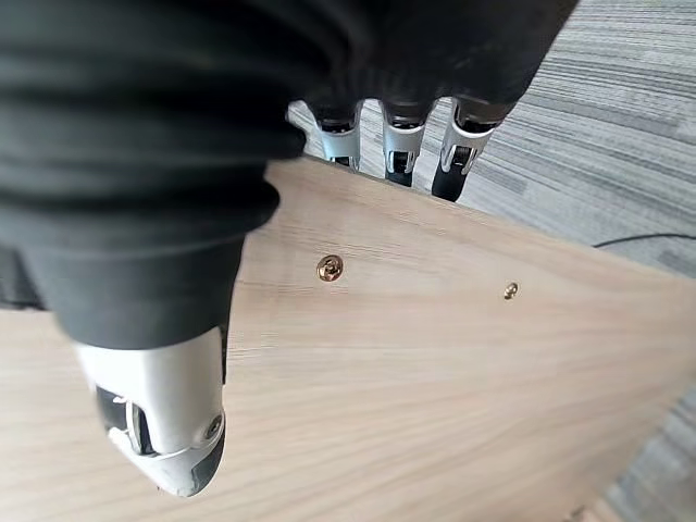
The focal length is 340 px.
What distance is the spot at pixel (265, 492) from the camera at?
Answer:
6.6in.
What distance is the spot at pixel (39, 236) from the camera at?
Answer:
1.8in.
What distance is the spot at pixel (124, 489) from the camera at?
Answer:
5.4in.
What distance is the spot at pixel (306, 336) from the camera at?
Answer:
5.5in.
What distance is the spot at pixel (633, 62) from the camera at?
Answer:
25.9in.
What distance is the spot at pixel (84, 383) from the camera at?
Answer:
4.4in.
